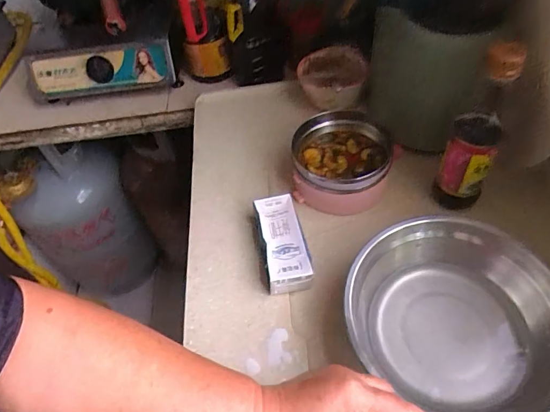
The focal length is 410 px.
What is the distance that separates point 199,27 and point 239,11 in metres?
0.094

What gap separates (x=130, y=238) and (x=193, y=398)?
973 millimetres

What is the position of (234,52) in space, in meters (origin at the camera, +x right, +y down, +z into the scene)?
(-0.078, -0.298, 0.792)

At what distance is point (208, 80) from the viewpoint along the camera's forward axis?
0.876 m

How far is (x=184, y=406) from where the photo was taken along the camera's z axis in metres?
0.303

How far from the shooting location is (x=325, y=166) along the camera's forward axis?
1.911 feet

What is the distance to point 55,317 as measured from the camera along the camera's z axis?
29.4 centimetres

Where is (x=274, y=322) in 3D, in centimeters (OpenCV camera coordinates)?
(0.0, 14.2, 50.3)

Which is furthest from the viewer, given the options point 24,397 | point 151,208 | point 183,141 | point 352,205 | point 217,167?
point 151,208

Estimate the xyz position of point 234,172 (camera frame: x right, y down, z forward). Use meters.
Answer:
(-0.066, -0.056, 0.674)

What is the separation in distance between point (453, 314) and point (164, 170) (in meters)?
0.814

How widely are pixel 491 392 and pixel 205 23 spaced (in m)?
0.744

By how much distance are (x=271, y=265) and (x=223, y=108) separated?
1.237 feet

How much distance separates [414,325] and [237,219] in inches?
10.97

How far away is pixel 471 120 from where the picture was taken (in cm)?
48.7

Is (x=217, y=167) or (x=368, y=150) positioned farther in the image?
(x=217, y=167)

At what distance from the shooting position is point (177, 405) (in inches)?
11.90

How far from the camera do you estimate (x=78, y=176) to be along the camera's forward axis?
1.105 m

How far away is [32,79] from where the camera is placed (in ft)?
2.865

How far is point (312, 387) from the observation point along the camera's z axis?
13.14 inches

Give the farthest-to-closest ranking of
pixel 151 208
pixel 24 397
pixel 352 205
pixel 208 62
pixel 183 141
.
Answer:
pixel 151 208, pixel 183 141, pixel 208 62, pixel 352 205, pixel 24 397

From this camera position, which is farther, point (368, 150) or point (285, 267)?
point (368, 150)

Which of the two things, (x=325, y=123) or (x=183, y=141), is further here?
(x=183, y=141)
